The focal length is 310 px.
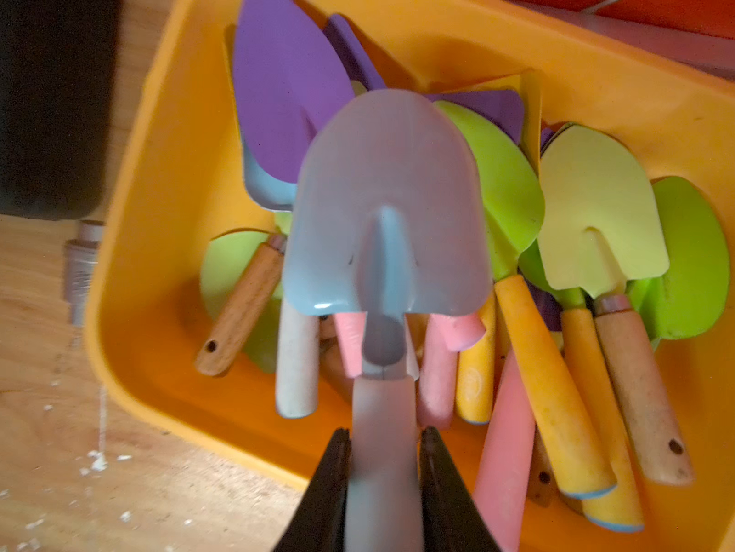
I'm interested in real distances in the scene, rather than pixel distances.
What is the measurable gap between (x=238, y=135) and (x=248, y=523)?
0.886 ft

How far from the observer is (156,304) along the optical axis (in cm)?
20.5

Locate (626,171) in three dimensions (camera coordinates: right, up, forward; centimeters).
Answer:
(15.8, 5.9, 17.7)

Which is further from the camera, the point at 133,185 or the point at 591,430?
the point at 133,185

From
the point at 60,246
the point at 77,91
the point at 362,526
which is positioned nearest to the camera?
the point at 362,526

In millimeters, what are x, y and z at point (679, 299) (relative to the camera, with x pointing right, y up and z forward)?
(182, -13, 168)

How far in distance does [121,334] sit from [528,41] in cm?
27.0

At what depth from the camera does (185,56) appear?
6.81 inches

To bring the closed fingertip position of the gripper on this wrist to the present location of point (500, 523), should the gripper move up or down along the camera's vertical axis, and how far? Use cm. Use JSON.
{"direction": "down", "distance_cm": 6.2}

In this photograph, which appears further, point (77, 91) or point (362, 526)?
point (77, 91)

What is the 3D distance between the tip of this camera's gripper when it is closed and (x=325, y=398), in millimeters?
117

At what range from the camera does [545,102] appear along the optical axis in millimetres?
182

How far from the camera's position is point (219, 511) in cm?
24.9

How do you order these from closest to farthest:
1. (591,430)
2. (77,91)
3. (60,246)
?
(591,430)
(77,91)
(60,246)

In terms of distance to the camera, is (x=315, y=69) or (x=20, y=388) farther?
(x=20, y=388)

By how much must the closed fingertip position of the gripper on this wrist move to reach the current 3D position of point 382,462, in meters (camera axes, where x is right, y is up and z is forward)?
(-0.003, 0.007, -0.021)

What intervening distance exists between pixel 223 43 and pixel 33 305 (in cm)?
24.5

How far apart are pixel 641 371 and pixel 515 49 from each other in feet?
0.57

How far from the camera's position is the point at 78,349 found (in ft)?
0.85

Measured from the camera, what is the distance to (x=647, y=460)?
14.9 centimetres

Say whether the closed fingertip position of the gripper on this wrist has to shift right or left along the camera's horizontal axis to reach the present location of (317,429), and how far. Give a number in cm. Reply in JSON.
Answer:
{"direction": "left", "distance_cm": 3.6}

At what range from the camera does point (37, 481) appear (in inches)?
10.44

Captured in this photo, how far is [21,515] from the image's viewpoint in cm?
26.8

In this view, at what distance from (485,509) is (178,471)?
0.753 ft

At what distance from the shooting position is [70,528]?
263mm

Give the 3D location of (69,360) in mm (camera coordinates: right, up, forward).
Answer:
(-233, -62, 259)

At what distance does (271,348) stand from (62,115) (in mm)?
202
